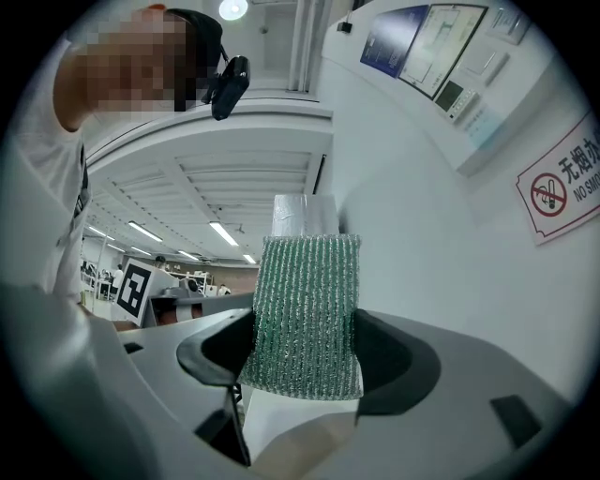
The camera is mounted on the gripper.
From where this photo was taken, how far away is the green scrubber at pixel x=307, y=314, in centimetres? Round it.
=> ~8 cm
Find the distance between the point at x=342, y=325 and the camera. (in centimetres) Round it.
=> ~8 cm
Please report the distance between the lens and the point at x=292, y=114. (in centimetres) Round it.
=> ~111 cm
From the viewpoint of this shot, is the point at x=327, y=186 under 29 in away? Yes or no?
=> no
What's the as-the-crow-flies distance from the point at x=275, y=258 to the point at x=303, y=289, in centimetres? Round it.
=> ~3 cm
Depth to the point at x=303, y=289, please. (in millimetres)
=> ~91 mm
